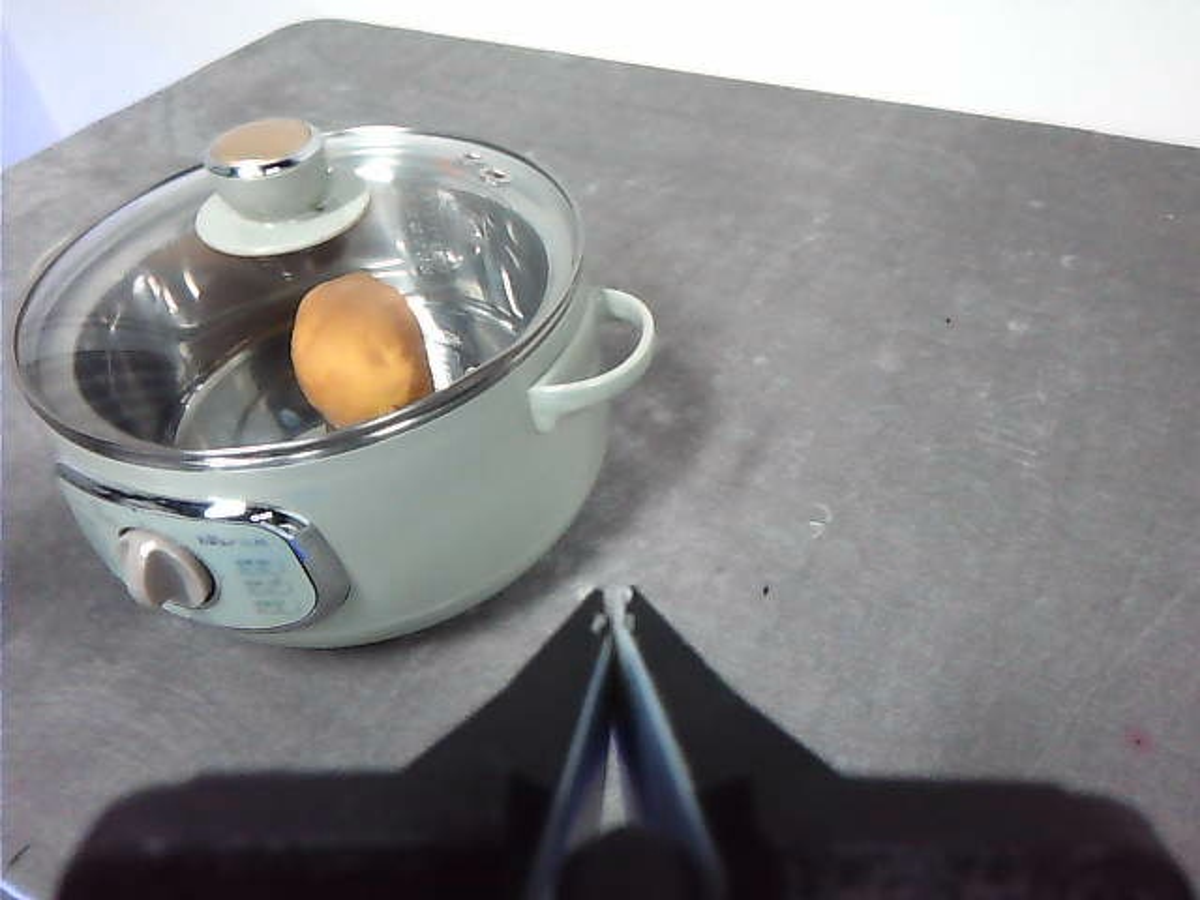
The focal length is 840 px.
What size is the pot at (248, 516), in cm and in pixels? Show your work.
Actual span ≈ 23.9 cm
Edge pixels: (97, 549), (575, 210)
Apparent span = √((575 - 97)² + (549 - 210)²) = 586 px
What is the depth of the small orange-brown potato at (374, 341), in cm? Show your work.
Actual span ≈ 5.9 cm
Edge pixels: (295, 367), (418, 327)
Apparent span = √((418 - 295)² + (367 - 327)²) = 129 px
Depth = focal length × actual span / apparent span = 840 × 5.9 / 129 = 38.4 cm
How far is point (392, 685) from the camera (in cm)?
37.8
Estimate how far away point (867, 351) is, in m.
0.513
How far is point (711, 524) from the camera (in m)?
0.429
